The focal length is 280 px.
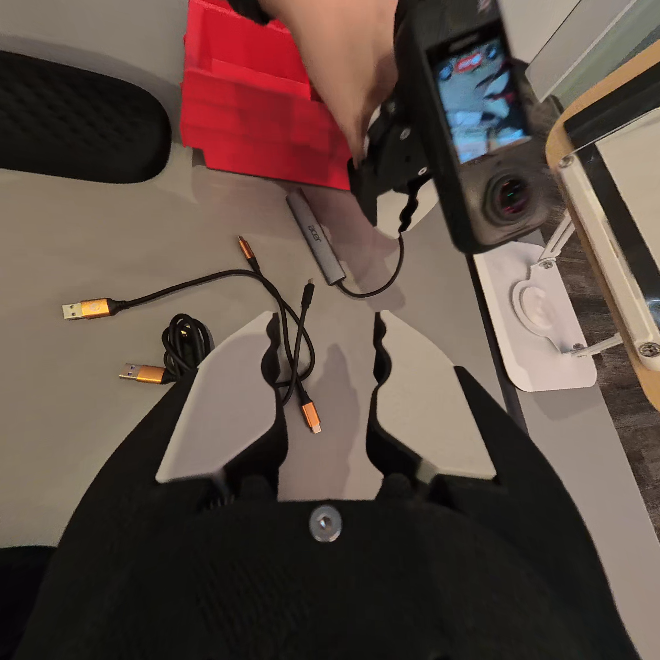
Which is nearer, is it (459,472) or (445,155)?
(459,472)

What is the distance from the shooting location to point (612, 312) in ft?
0.793

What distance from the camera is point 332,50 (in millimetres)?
167

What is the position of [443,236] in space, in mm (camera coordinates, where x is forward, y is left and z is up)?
(393, -161, 133)

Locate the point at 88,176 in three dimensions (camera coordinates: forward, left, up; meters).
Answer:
(0.264, 0.230, 0.146)

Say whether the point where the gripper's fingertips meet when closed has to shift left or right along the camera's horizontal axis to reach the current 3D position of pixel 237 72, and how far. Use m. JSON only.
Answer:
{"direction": "left", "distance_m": 0.124}

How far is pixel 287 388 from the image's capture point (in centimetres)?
26.1

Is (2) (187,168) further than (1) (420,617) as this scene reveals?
Yes

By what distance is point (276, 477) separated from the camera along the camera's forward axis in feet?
0.759

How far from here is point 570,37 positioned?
7.206 ft

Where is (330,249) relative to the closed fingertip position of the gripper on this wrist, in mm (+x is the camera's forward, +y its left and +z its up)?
(165, -2, 83)

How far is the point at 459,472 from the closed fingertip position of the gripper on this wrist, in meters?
0.096

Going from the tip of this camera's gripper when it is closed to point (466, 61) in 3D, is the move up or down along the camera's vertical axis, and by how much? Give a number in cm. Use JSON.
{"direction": "up", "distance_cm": 11.2}

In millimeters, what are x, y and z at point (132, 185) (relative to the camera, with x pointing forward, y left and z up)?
(279, 199, 146)

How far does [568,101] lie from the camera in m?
2.522

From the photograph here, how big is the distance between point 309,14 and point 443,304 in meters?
0.289

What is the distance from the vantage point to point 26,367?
208 millimetres

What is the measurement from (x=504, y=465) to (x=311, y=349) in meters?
0.220

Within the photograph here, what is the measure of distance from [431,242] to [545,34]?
3457 mm

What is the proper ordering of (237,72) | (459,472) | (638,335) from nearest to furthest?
(459,472) < (638,335) < (237,72)

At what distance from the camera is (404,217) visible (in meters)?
0.266

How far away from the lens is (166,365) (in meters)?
0.228

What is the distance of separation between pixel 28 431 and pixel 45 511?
0.056 metres

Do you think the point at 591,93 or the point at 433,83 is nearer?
the point at 433,83

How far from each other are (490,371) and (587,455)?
160 millimetres

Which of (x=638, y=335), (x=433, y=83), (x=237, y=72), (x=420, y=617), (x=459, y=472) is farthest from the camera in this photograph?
(x=237, y=72)

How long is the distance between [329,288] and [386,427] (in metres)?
0.248
